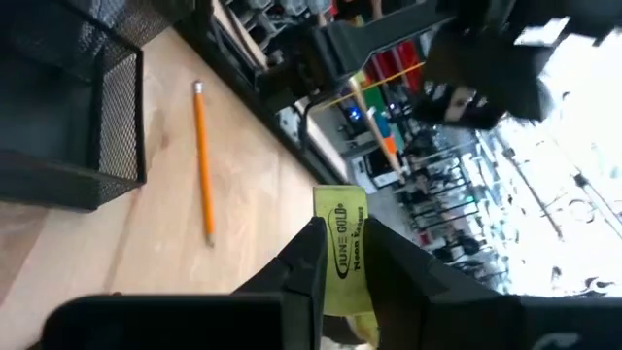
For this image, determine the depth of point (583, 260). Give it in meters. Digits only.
3.50
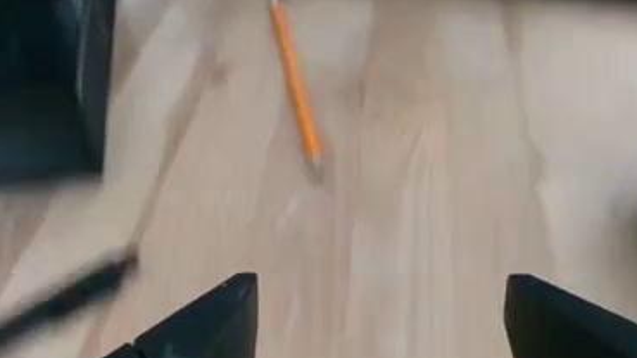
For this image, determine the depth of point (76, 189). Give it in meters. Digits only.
0.27
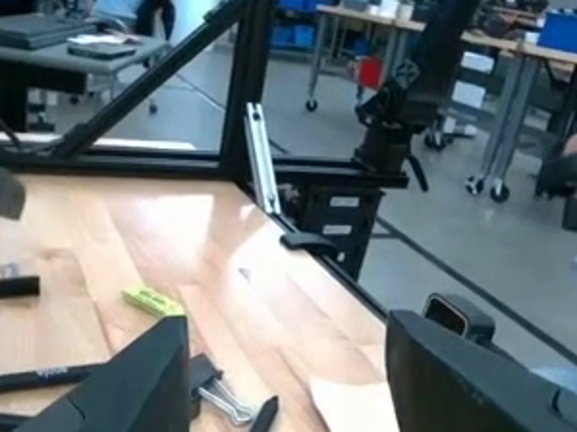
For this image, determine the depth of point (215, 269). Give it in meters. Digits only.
0.57
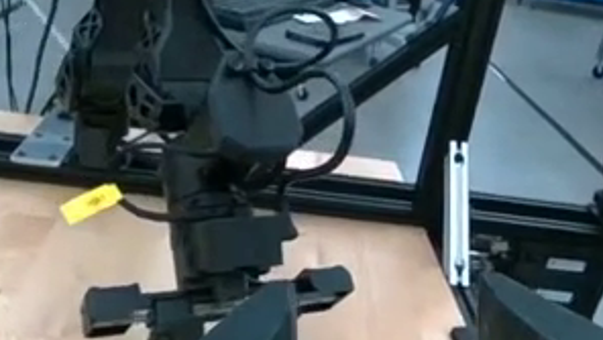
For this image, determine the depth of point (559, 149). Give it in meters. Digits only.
3.56
